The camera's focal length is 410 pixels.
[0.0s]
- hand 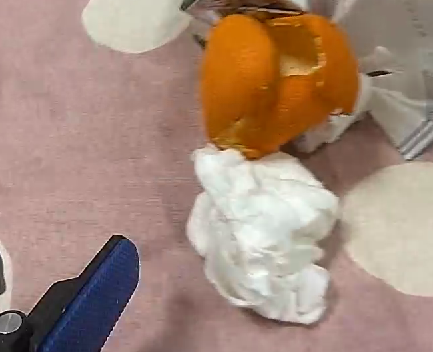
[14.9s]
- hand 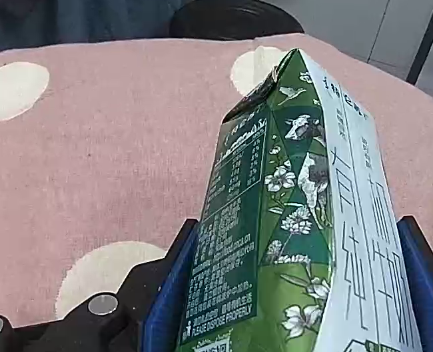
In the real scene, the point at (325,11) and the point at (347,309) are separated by 46.5 in, point to point.
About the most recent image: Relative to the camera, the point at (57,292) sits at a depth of 7.1 in.
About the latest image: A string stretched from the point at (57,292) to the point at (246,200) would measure 5.1 in.
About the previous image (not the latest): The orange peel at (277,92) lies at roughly 5.4 in from the camera.
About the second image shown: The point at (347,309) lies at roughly 2.9 in from the camera.
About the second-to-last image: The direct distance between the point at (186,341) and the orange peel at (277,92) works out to 3.5 in.
